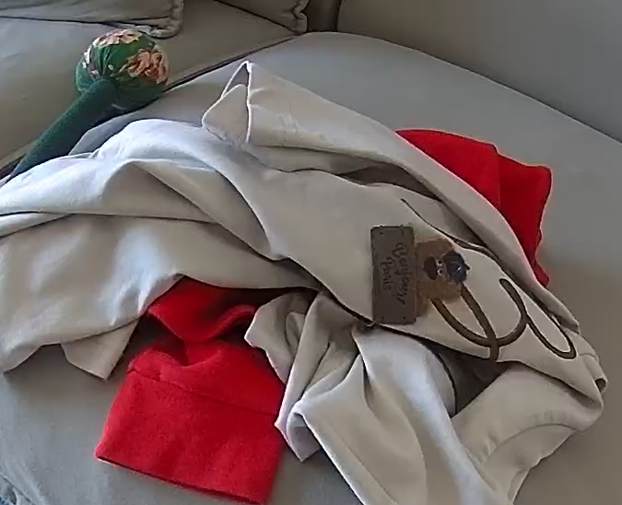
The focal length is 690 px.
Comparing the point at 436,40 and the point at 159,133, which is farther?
the point at 436,40

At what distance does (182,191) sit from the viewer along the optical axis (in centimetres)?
32.2

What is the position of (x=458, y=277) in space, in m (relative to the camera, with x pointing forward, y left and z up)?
(0.324, -0.071, -0.010)

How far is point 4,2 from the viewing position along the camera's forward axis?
74.0cm

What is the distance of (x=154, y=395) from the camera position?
0.306m

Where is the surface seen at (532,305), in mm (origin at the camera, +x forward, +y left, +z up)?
(338, -113, -23)

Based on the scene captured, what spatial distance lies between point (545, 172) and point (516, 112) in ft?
0.807

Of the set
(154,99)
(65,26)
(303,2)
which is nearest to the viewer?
(154,99)

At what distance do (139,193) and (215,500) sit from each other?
5.88 inches

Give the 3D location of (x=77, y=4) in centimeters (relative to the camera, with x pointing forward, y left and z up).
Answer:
(71.3, 25.0, 29.2)

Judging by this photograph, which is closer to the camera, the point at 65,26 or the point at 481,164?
the point at 481,164

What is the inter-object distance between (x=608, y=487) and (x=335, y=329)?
16.3cm

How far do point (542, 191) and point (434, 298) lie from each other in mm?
150

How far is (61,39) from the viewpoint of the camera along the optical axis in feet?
2.238

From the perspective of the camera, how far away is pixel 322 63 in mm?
696

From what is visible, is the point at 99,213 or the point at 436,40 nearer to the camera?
the point at 99,213

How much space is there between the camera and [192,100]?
0.611 metres

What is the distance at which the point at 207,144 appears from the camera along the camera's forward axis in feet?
1.114

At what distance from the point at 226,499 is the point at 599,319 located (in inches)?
11.10

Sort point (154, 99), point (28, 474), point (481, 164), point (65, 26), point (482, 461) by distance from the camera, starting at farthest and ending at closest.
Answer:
point (65, 26) > point (154, 99) > point (481, 164) > point (28, 474) > point (482, 461)

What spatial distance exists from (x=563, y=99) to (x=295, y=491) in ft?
1.859

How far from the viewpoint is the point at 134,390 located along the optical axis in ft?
1.016

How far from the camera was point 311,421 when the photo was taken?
0.265m
